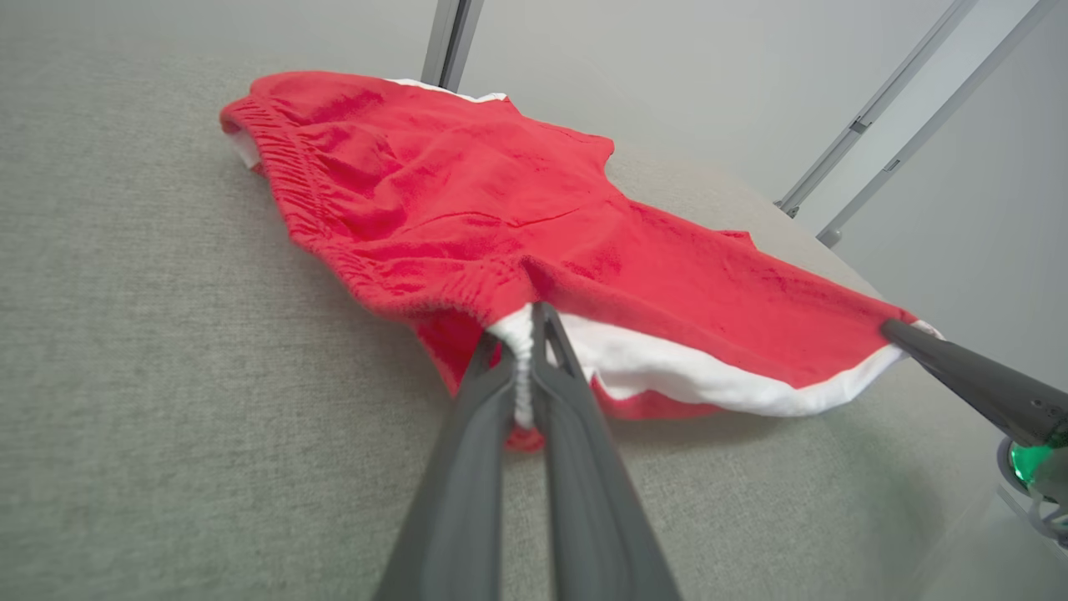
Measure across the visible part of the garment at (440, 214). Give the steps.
Real span ≈ 29.1 cm
Edges: (237, 100), (797, 416)
Span in the image = √((797 - 237)² + (416 - 100)²) = 643 px
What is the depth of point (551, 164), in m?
0.29
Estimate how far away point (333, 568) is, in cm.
11.1
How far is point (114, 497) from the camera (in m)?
0.10
